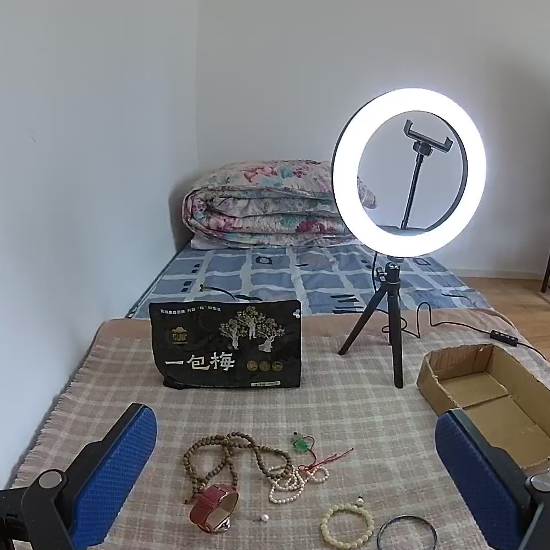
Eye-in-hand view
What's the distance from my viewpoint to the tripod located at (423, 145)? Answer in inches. approximately 15.9in
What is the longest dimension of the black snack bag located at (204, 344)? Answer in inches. approximately 9.2in
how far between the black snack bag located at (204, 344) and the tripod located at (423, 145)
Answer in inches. approximately 17.2in
